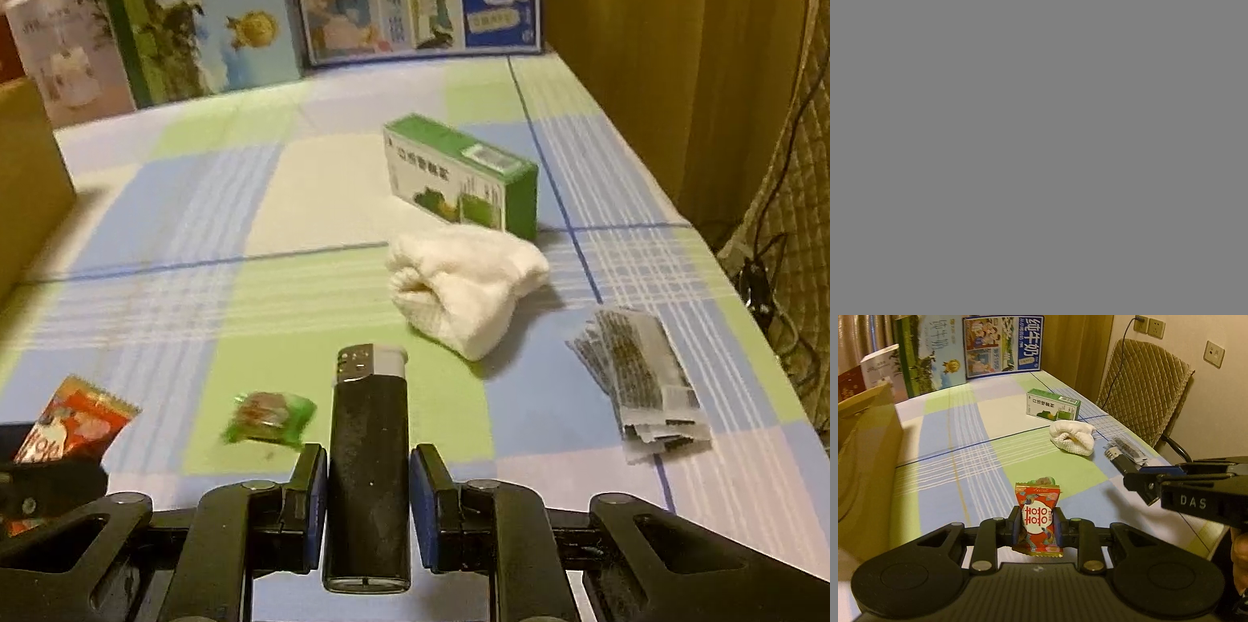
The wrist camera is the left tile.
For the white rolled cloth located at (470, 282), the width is 7.4 centimeters.
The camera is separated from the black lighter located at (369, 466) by 14.4 centimeters.
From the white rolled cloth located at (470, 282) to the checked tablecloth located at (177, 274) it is 21.5 centimeters.
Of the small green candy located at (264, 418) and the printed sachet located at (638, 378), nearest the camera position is the printed sachet.
